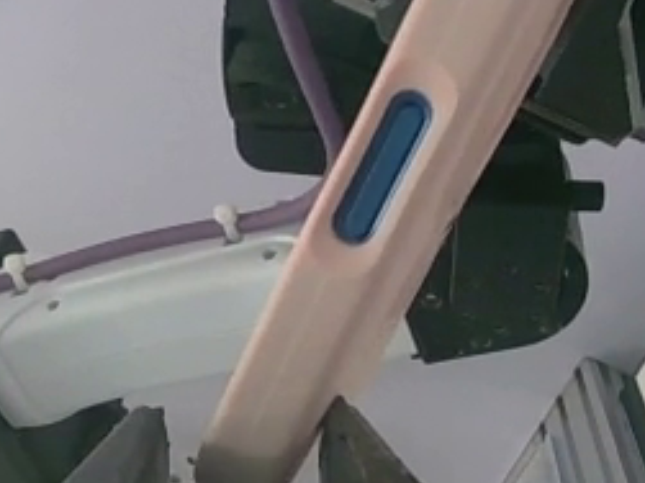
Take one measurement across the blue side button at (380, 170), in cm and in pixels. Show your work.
Real size ≈ 2.1 cm
Opposite edges: (345, 242), (418, 95)
Apparent size = √((418 − 345)² + (242 − 95)²) = 164 px
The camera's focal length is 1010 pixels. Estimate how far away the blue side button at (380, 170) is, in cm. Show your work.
Distance = focal length × real size ÷ apparent size = 1010 × 2.1 ÷ 164 = 12.9 cm
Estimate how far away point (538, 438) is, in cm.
83.2
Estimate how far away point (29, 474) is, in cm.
43.1
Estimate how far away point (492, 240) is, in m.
0.324
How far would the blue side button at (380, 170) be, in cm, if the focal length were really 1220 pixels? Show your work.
Distance = focal length × real size ÷ apparent size = 1220 × 2.1 ÷ 164 = 15.6 cm
